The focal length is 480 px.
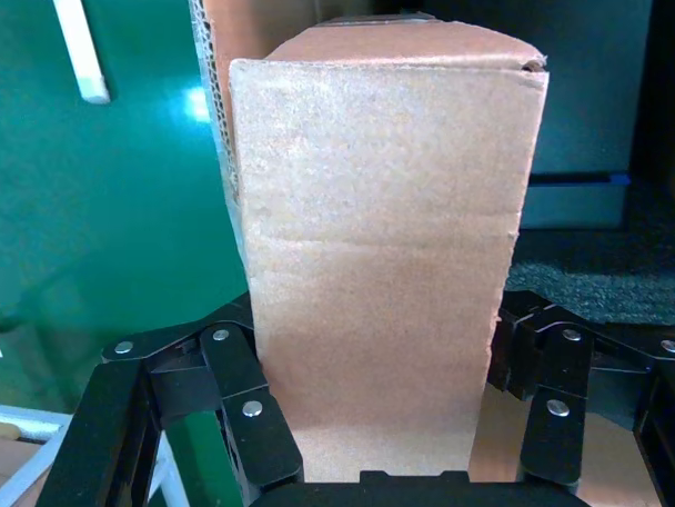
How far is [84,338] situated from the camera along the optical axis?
1580 millimetres

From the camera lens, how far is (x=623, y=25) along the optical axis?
0.350 metres

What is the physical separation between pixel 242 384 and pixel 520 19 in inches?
14.60

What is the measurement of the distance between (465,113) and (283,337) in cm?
6.4

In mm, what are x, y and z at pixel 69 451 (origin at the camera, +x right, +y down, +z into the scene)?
(-47, 35, 86)

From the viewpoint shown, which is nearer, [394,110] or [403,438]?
[394,110]

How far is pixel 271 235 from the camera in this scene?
0.102 meters

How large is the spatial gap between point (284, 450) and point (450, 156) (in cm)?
6.1

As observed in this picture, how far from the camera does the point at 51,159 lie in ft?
4.020

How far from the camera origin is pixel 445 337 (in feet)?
0.366

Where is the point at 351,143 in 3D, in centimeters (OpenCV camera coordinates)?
(0.3, -2.1, 9.2)

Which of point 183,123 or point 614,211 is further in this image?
point 183,123

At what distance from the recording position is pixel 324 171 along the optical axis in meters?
0.095

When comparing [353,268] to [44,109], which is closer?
[353,268]

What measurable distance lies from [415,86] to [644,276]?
33.1cm

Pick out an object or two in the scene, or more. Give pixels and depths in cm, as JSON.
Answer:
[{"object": "small carton", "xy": [383, 270], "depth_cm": 10.4}]

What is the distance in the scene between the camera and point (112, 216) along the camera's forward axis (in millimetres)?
1274

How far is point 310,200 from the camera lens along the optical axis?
9.8 centimetres
